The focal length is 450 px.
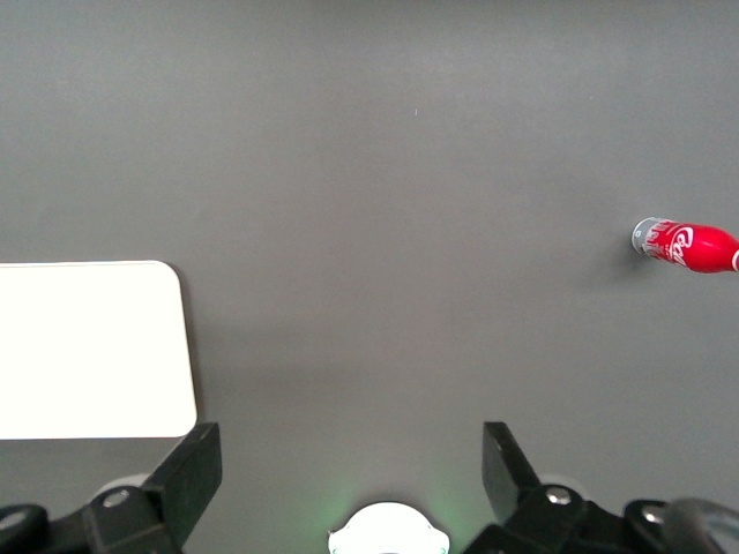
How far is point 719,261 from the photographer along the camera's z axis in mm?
449

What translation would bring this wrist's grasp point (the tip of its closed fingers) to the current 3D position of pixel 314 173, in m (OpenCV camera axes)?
(-0.067, -0.187, 0.417)

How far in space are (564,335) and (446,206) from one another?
24.7cm

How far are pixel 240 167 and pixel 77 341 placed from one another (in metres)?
0.339

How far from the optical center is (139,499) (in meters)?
0.102

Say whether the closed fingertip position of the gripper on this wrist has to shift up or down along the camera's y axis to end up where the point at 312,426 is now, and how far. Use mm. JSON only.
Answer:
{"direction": "down", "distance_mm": 165}

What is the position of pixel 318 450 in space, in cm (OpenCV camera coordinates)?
(-8.4, 25.8, 66.1)

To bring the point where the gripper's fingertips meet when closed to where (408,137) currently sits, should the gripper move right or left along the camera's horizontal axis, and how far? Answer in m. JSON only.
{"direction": "right", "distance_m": 0.052}

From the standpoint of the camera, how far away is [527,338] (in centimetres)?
62.1

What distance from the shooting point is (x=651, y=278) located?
0.600 meters

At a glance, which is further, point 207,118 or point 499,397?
point 499,397

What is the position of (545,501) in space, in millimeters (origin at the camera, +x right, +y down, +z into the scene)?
(36, 47, 92)

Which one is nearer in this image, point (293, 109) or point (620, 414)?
point (293, 109)

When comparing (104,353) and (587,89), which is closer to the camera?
(587,89)

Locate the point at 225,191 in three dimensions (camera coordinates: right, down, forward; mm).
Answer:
(-193, -113, 577)

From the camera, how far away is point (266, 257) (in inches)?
23.47

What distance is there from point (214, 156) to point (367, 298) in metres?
0.272

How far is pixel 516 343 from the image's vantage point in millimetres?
623

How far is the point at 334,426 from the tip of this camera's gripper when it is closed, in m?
0.526

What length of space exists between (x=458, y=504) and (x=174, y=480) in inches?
26.32

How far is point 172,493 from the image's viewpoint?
0.361 ft

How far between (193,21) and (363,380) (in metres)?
0.511

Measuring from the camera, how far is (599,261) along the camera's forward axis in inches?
23.46

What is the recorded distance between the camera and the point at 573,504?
0.091 meters

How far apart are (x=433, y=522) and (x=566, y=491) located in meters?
0.687
